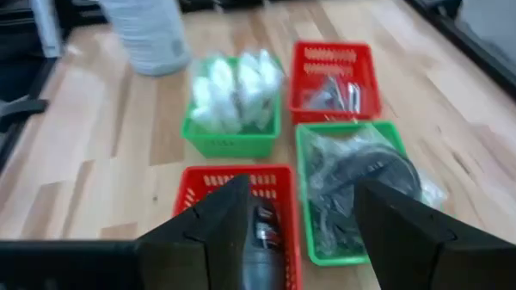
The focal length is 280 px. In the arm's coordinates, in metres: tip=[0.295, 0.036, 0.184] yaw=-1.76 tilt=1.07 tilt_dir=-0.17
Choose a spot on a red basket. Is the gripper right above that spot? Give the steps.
Red basket: at (272, 177)
Going straight down, the gripper lands at: (294, 280)
Error right in the image ~ -0.019 m
Error up in the image ~ 0.102 m
Image right, in the arm's axes = (cos(yaw), sin(yaw)) = (cos(-1.76), sin(-1.76)) = (-0.188, -0.982)
Image up, in the arm's axes = (-sin(yaw), cos(yaw)) = (0.982, -0.188)
Move = error right * image right + error up * image up = -0.019 * (-0.188, -0.982) + 0.102 * (0.982, -0.188) = (0.104, -0.001) m
New position = tip + move = (0.295, 0.036) + (0.104, -0.001) = (0.399, 0.035) m
Distance to move = sqrt(0.104**2 + (-0.001)**2) = 0.104 m
Lined up (within 0.02 m)? 0.104 >= 0.02, so no
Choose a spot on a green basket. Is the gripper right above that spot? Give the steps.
Green basket: at (331, 129)
Going straight down, the gripper lands at: (294, 280)
Error right in the image ~ 0.050 m
Error up in the image ~ 0.160 m
Image right, in the arm's axes = (cos(yaw), sin(yaw)) = (cos(-1.76), sin(-1.76)) = (-0.188, -0.982)
Image up, in the arm's axes = (-sin(yaw), cos(yaw)) = (0.982, -0.188)
Move = error right * image right + error up * image up = 0.050 * (-0.188, -0.982) + 0.160 * (0.982, -0.188) = (0.148, -0.079) m
New position = tip + move = (0.295, 0.036) + (0.148, -0.079) = (0.443, -0.043) m
Distance to move = sqrt(0.148**2 + (-0.079)**2) = 0.168 m
Lined up (within 0.02 m)? 0.168 >= 0.02, so no
